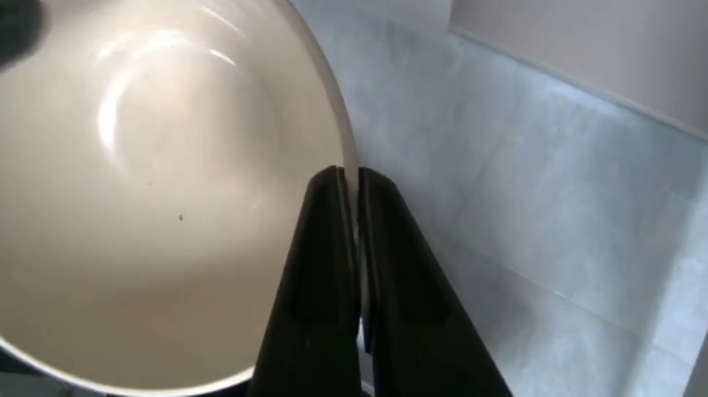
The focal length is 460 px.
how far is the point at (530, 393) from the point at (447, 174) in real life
roughly 34.7 centimetres
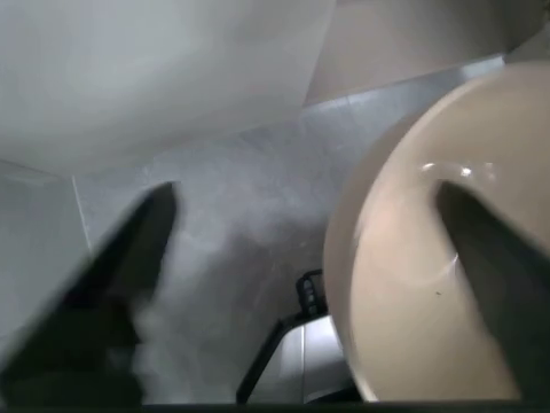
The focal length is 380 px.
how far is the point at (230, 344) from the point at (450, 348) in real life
roughly 62.4 centimetres
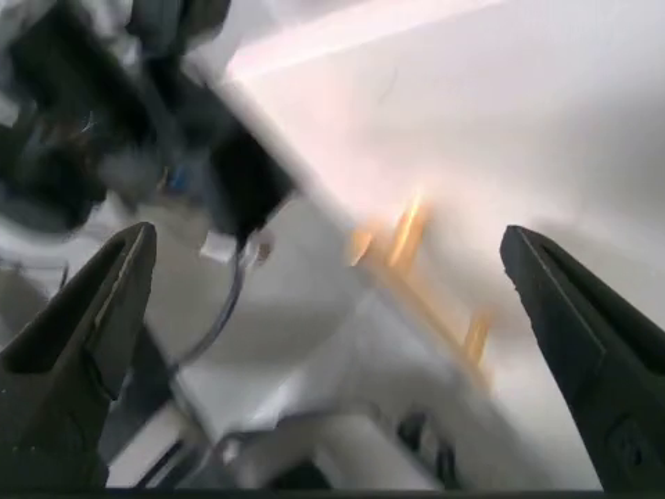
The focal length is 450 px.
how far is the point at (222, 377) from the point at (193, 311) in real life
roughly 19.7 centimetres
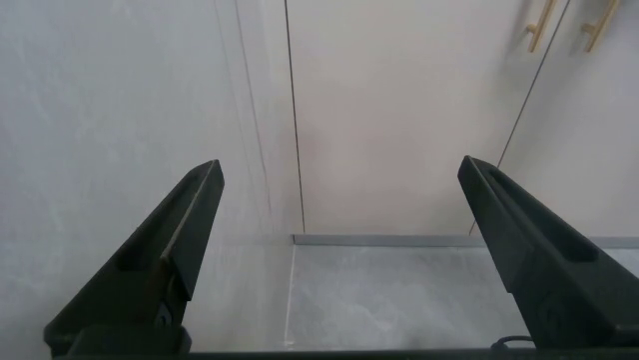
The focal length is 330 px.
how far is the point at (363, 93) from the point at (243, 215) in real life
roughly 30.1 centimetres
